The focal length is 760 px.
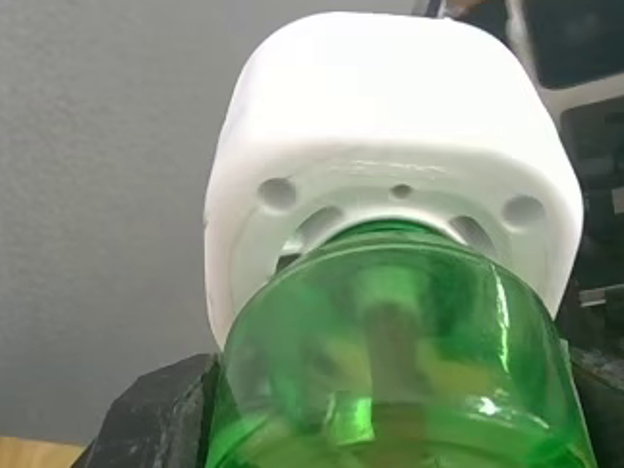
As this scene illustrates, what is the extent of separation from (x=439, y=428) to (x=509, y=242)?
40 millimetres

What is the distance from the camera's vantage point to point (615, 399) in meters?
0.079

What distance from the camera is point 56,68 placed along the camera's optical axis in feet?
2.197

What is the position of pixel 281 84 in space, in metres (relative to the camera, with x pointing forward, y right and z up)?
(0.109, -0.004, 0.021)

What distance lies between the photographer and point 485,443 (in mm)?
73

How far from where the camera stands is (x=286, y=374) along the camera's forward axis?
0.260 feet

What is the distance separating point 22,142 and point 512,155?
0.657 m

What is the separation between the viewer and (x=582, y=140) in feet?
0.613

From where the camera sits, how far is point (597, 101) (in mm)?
181

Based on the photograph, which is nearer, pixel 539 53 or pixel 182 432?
pixel 182 432

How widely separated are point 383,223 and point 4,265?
69.8 centimetres

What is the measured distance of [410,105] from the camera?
0.340ft

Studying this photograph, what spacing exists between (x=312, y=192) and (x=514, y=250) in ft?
0.097

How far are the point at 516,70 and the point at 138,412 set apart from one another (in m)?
0.077

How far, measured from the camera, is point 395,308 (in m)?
0.082

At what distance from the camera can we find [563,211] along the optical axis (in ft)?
0.336

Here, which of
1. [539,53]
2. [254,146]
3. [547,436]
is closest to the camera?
[547,436]

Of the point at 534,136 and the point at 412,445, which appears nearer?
the point at 412,445

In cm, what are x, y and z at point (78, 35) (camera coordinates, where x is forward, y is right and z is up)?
(65.9, -19.7, 16.5)

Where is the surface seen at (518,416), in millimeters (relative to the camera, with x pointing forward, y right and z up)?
(72, 20, -18)

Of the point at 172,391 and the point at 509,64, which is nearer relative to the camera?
the point at 172,391

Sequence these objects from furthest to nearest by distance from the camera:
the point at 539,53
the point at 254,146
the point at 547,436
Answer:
the point at 539,53 → the point at 254,146 → the point at 547,436
